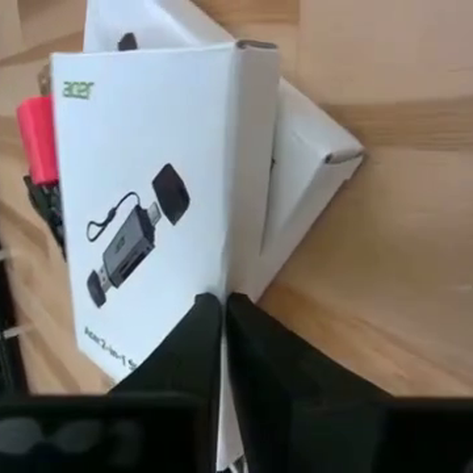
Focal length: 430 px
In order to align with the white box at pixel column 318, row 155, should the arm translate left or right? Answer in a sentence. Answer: Measured against the claw, the white box at pixel column 318, row 155 lies right.
